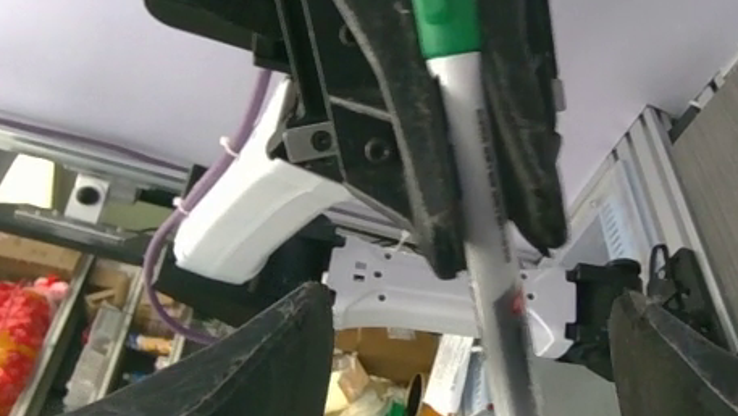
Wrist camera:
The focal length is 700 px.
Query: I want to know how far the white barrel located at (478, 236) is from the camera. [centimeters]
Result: 12.6 cm
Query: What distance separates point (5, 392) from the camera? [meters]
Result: 3.532 m
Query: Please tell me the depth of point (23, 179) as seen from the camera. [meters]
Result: 3.875 m
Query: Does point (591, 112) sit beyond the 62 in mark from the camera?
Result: no
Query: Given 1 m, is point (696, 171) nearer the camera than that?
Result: yes
